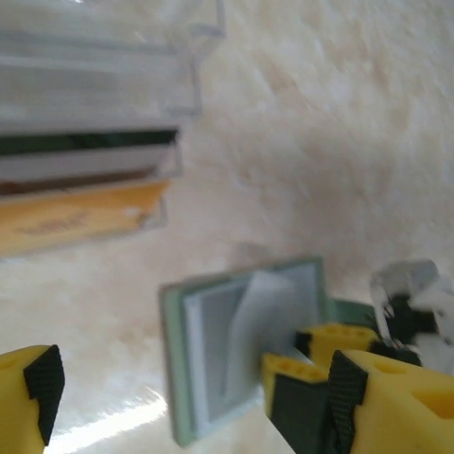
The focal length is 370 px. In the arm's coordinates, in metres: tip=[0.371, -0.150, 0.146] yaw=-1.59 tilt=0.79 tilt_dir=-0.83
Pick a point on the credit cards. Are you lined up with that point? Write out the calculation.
Credit cards: pixel (62, 166)
Spot straight below the gripper: (52, 303)
Gap right in the image ≈ -0.012 m (as if seen from straight overhead; perspective puts the point's pixel right of the landing spot)
Gap up in the image ≈ 0.063 m
Image right, in the arm's axes = (cos(yaw), sin(yaw)) = (cos(-1.59), sin(-1.59)) = (-0.019, -1.000)
Image up, in the arm's axes = (-sin(yaw), cos(yaw)) = (1.000, -0.019)
Move = gap right × image right + gap up × image up = -0.012 × (-0.019, -1.000) + 0.063 × (1.000, -0.019) = (0.063, 0.011) m
New position = tip + move = (0.371, -0.150) + (0.063, 0.011) = (0.434, -0.139) m
Distance to move = √(0.063² + 0.011²) = 0.064 m
Lined up (within 0.02 m)? 0.064 ≥ 0.02, so no
